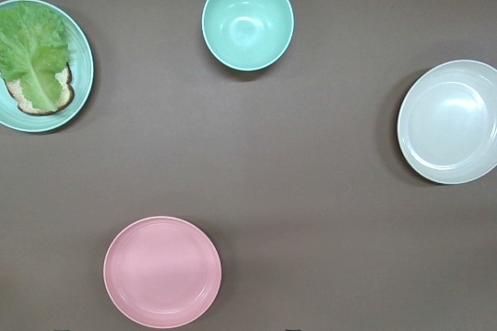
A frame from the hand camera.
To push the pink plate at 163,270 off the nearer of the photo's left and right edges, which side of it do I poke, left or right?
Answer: right
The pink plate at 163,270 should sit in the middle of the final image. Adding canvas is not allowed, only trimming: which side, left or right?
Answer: right
